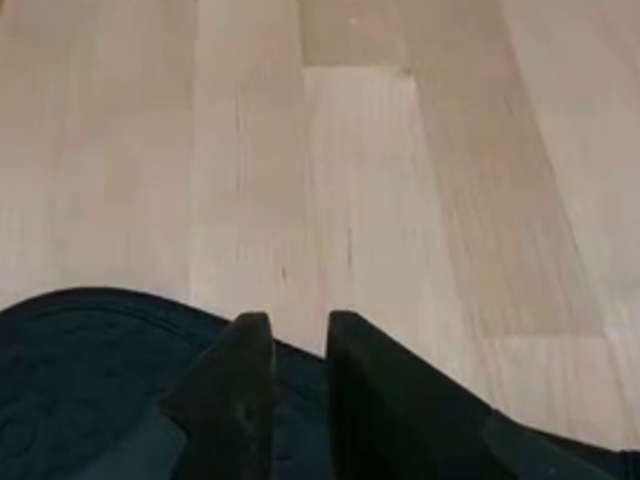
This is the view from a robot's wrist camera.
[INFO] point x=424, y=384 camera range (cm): 8
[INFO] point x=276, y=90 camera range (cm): 32
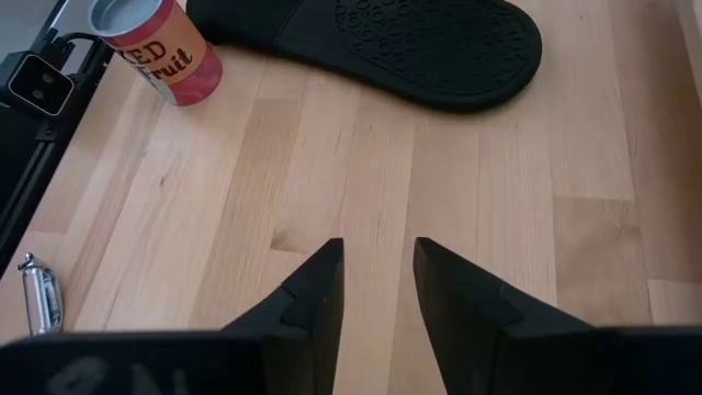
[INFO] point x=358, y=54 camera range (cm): 29
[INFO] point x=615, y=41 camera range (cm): 26
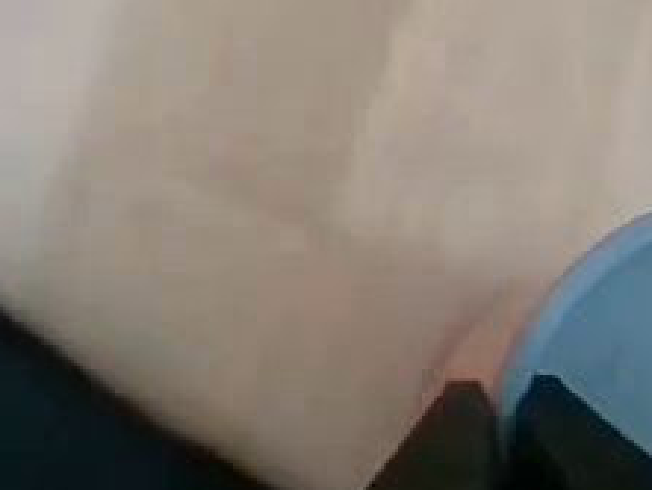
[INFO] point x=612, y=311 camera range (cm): 11
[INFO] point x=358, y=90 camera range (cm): 18
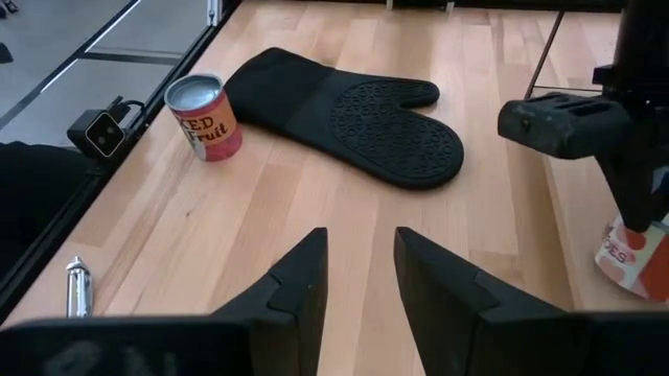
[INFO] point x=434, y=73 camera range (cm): 50
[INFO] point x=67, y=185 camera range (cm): 41
